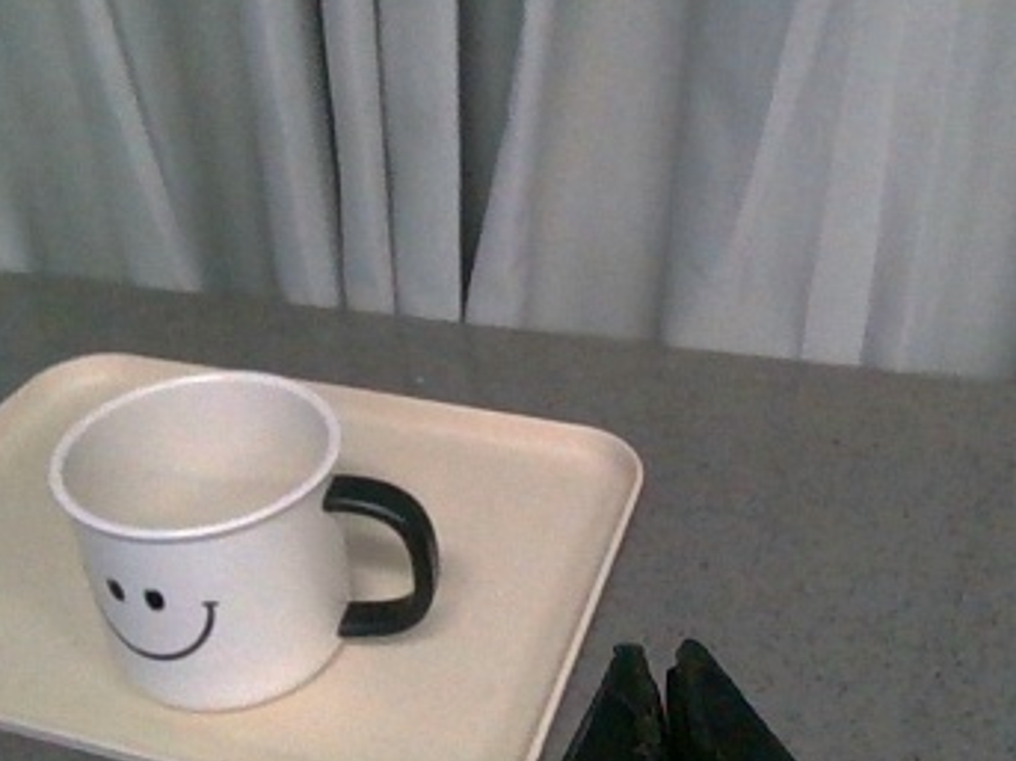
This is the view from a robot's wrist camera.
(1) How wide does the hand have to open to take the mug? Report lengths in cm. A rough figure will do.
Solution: About 10 centimeters, judging by the image.
